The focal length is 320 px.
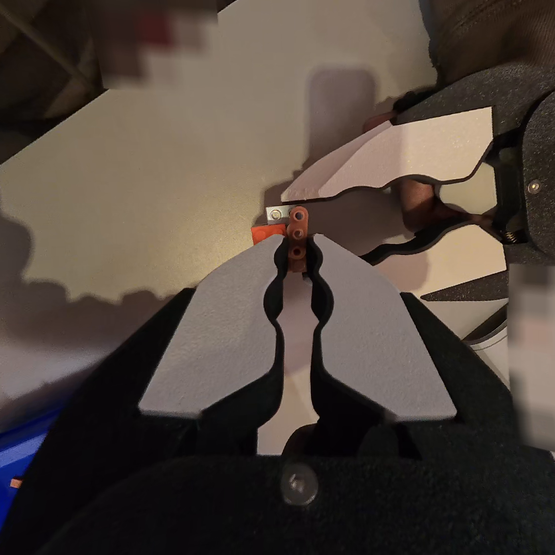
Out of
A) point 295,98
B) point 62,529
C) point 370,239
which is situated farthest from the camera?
point 370,239

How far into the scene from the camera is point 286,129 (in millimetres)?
233

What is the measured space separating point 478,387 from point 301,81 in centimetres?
23.0

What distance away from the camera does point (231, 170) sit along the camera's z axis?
0.24m

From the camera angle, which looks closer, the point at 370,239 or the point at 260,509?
the point at 260,509

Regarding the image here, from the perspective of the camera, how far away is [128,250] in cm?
26.0

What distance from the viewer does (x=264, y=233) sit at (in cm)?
14.7

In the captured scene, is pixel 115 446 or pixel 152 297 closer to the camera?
pixel 115 446

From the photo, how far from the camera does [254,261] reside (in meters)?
0.11

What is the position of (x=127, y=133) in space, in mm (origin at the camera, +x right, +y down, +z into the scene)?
(-109, -107, 238)

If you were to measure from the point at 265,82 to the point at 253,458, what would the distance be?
0.795ft

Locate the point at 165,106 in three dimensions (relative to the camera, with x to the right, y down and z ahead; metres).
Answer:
(-0.081, -0.125, 0.233)

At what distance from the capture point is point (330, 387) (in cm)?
7.1

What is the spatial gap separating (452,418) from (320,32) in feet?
0.83

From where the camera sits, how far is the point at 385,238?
250 mm

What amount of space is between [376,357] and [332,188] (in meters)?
0.08

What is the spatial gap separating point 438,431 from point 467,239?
0.10 m

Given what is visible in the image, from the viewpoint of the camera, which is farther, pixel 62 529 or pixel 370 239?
pixel 370 239

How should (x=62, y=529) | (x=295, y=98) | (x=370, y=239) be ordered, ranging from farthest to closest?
(x=370, y=239) > (x=295, y=98) > (x=62, y=529)

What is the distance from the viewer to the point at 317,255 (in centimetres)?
11.3

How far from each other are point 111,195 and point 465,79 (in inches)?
9.42

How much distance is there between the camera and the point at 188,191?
247mm

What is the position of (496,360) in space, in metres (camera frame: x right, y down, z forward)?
(0.178, 0.066, 0.253)
